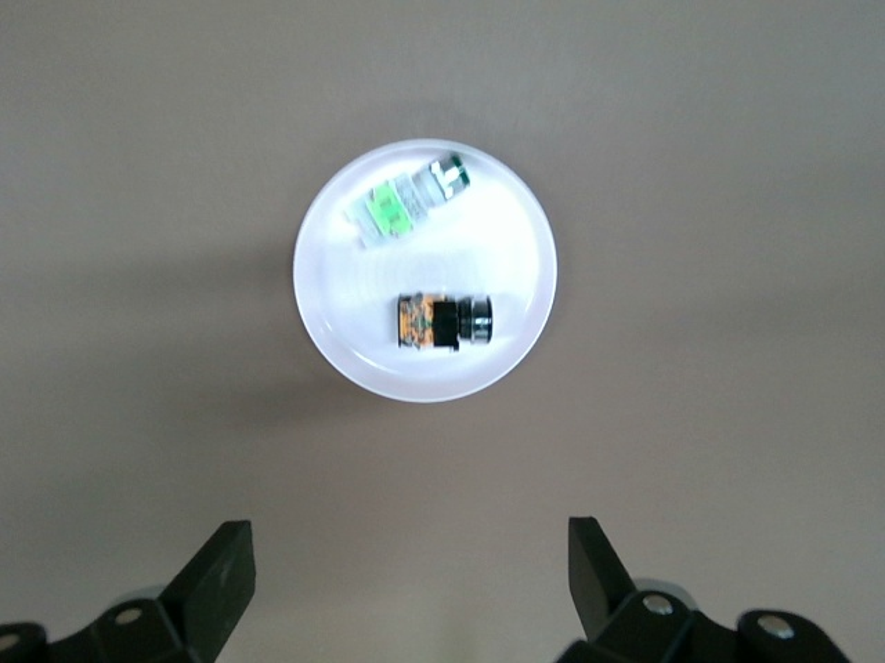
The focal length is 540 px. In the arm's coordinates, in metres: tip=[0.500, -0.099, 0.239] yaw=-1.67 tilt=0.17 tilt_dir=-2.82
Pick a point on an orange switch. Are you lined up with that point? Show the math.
Orange switch: pixel (443, 322)
Where the gripper would land: (404, 336)
Error right in the picture ≈ 0.027 m
Error up in the picture ≈ 0.010 m
Picture right, in the arm's axes = (cos(yaw), sin(yaw)) = (cos(-1.67), sin(-1.67)) = (-0.099, -0.995)
Picture up, in the arm's axes = (-sin(yaw), cos(yaw)) = (0.995, -0.099)
Move = error right * picture right + error up * picture up = 0.027 * (-0.099, -0.995) + 0.010 * (0.995, -0.099) = (0.007, -0.028) m
Target = tip + move = (0.500, -0.099) + (0.007, -0.028) = (0.507, -0.127) m
Distance to move = sqrt(0.007^2 + (-0.028)^2) = 0.029 m
Lined up (within 0.02 m)? 0.029 >= 0.02, so no
